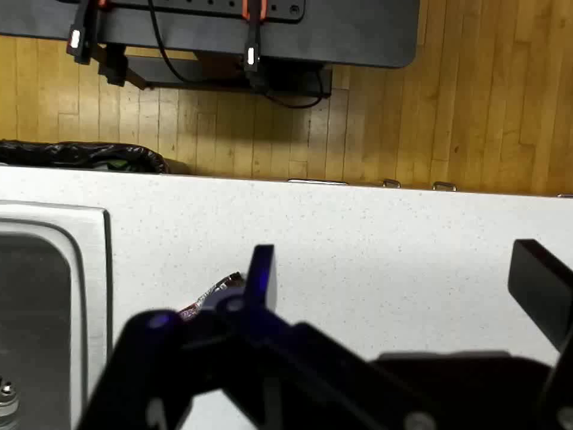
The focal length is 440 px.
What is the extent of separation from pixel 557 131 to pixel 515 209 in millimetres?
1111

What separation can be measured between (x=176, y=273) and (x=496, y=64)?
4.312ft

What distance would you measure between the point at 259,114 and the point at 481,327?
100.0 cm

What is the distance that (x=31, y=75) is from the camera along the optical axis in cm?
135.7

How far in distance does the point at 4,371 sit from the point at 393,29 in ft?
2.290

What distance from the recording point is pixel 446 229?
1.810ft

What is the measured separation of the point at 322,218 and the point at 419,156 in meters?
0.980

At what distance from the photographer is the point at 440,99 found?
1402 mm

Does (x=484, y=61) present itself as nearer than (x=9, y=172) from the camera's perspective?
No

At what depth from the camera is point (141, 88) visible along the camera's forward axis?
1.336 m

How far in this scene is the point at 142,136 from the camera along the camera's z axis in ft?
4.535

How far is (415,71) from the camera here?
4.557 ft

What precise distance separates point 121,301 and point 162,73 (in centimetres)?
85.7

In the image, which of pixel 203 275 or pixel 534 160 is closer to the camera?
pixel 203 275

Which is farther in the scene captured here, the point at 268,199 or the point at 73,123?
the point at 73,123

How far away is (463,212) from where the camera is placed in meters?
0.550

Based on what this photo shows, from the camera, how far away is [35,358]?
0.635 m

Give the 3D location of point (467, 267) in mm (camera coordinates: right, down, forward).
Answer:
(236, 68, 559)

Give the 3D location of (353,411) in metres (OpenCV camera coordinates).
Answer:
(0.011, 0.033, 0.072)

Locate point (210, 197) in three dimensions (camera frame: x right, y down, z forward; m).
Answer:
(-0.091, -0.021, 0.535)

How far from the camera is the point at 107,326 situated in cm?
54.7
